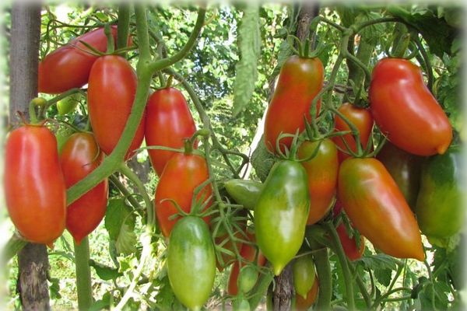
Looking at this picture, how long is the green tomato at (x=282, y=213)? Answer in a sentence.
Lengthwise, the green tomato at (x=282, y=213) comes in at around 98 millimeters.
How wide is the green tomato at (x=282, y=213) where the fingers would close on it? Answer in a sentence.
The physical width of the green tomato at (x=282, y=213) comes out to 46 millimeters.
How long is the elongated plum tomato at (x=35, y=184) please? Answer in a sentence.
In the real world, the longest dimension of the elongated plum tomato at (x=35, y=184) is about 103 millimeters.
